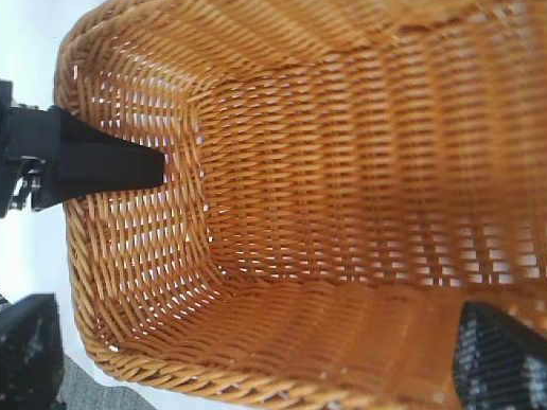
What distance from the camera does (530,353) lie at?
0.096 meters

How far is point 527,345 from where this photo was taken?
0.099 m

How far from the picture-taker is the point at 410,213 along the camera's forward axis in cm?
25.8

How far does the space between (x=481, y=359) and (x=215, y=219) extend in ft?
0.770

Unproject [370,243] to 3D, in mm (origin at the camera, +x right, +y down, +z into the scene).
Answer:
(48, 19, 272)

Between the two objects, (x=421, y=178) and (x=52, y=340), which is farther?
(x=421, y=178)

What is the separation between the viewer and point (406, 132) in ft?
0.843

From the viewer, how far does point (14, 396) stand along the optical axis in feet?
0.326

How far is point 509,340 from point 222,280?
0.236 m

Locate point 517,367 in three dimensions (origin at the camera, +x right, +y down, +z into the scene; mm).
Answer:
(43, 29, 99)

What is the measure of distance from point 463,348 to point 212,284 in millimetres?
217

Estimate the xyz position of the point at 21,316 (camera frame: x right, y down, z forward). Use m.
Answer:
(-0.048, 0.021, 0.103)

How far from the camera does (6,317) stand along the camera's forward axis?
0.103m

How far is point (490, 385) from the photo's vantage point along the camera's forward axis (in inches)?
4.26

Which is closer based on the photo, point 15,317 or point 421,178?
point 15,317

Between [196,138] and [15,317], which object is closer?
[15,317]

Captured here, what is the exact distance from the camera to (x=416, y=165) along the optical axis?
10.05 inches

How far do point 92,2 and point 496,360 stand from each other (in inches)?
17.80

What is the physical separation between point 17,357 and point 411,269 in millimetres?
196

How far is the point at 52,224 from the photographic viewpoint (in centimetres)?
52.0

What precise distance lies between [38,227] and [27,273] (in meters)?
0.055
